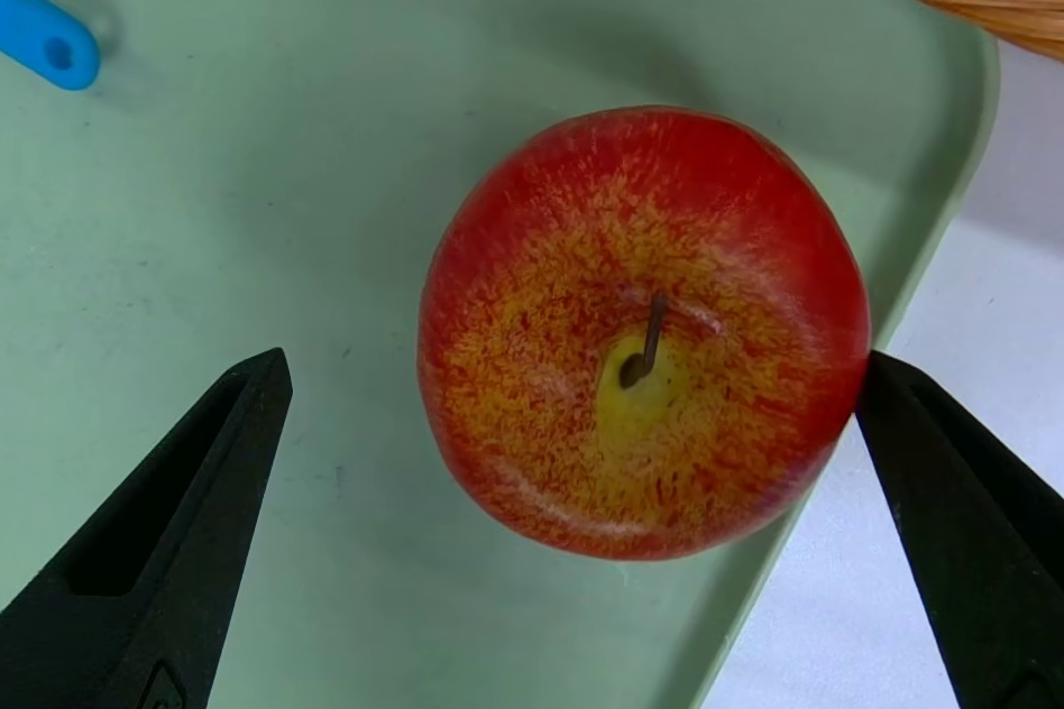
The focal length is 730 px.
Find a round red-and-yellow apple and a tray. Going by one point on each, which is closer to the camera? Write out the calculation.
Round red-and-yellow apple: pixel (649, 211), depth ≈ 9.8 cm
Tray: pixel (175, 220), depth ≈ 17.0 cm
Compare the depths: 9.8 < 17.0
Closer: round red-and-yellow apple
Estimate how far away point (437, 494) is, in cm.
18.6
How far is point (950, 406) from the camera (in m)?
0.099
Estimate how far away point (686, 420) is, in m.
0.112
